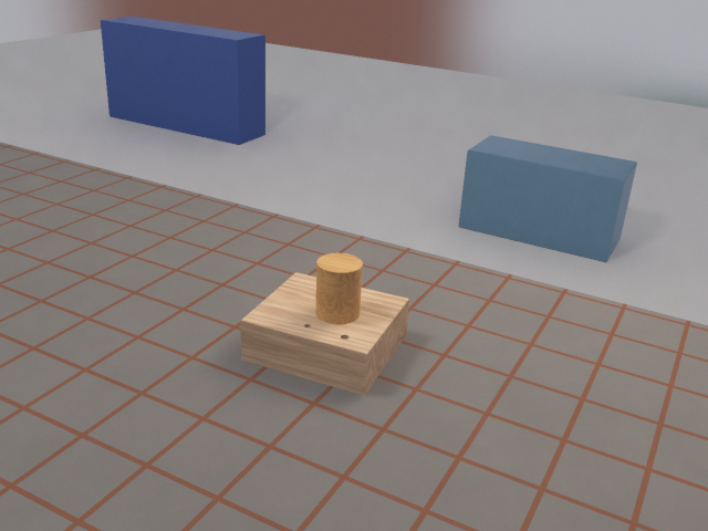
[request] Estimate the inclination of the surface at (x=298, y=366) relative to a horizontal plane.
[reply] 90°
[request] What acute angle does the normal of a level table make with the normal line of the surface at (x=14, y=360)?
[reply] 0°
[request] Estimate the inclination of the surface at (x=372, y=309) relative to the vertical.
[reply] 90°
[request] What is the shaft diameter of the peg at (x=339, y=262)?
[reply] 4 centimeters
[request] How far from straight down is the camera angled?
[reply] 64°
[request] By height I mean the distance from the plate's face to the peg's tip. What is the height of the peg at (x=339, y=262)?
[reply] 5 centimeters
